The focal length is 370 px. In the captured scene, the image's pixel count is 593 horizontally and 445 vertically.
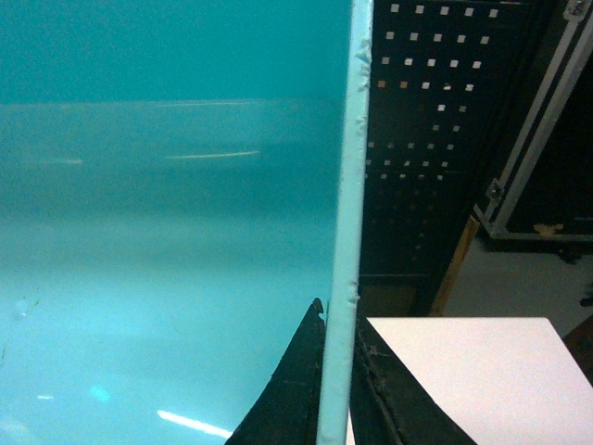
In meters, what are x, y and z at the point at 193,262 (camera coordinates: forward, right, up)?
(0.162, -0.048, -0.014)

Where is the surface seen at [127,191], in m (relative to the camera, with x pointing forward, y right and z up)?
(0.177, -0.084, 0.019)

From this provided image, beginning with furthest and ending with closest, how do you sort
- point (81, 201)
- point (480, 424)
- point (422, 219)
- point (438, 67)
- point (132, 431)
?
point (422, 219)
point (438, 67)
point (480, 424)
point (81, 201)
point (132, 431)

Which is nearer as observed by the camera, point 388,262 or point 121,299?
point 121,299

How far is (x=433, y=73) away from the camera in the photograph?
617 mm

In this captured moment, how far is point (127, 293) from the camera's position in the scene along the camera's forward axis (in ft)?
0.532

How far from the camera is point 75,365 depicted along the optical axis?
15.7 cm

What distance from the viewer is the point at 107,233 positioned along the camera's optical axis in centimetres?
17.2

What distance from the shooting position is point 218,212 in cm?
17.0

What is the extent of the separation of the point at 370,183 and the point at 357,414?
26.96 inches

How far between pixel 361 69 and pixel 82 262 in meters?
0.158

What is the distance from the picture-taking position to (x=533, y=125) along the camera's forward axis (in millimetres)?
1396

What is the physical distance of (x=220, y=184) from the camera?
0.174 meters

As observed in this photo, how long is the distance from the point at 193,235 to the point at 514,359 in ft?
1.623

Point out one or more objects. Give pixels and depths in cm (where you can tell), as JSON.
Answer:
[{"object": "metal-edged black case", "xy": [547, 139]}, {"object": "tub", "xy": [168, 233], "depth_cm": 16.9}]

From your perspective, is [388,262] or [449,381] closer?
[449,381]

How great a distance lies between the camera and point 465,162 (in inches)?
28.20

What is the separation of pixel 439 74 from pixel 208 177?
57.1cm
